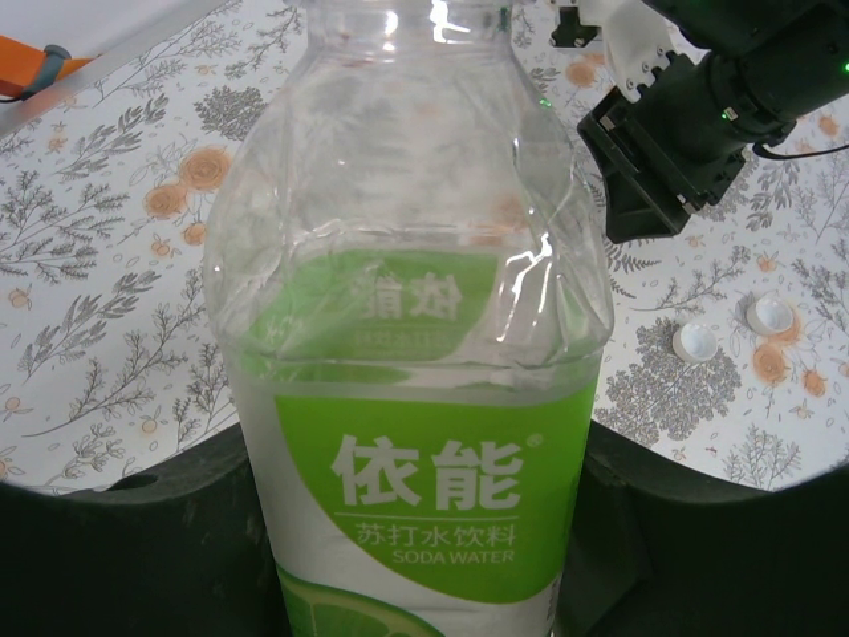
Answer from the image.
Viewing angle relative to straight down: 21 deg
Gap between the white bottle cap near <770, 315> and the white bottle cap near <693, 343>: 36 mm
